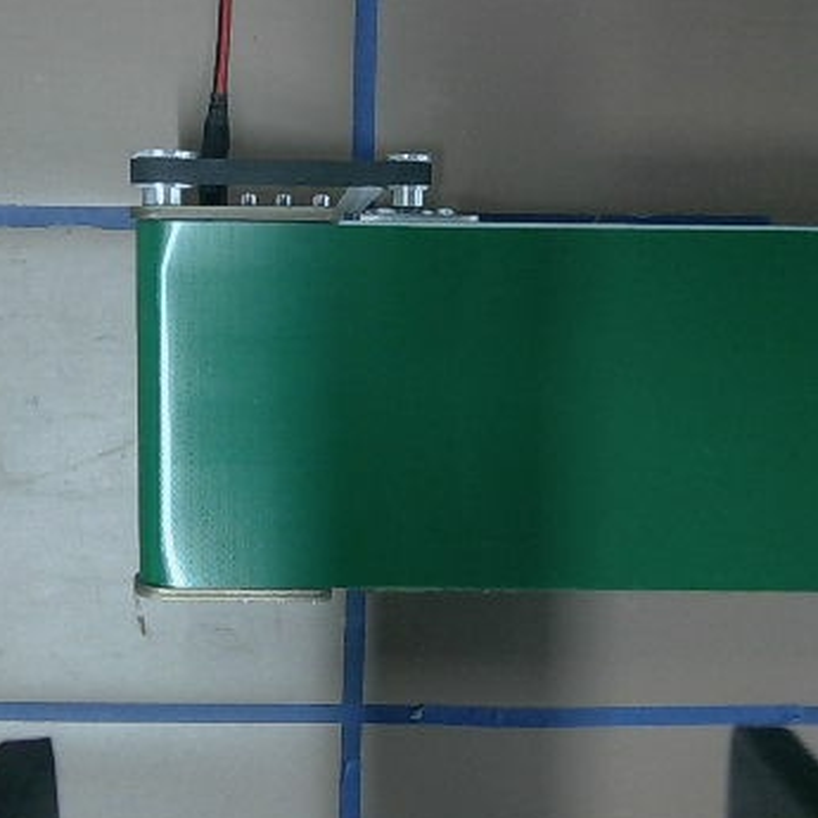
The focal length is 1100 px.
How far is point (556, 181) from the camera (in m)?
0.50
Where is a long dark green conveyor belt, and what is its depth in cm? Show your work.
Location: (416, 404)
Opposite edges: (593, 226), (593, 586)
Size in the image = 586 - 226 = 360 px
Real size ≈ 14.6 cm
Depth = focal length × real size / size in the image = 1100 × 14.6 / 360 = 44.6 cm
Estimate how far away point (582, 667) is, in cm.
53.4
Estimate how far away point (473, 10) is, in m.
0.49
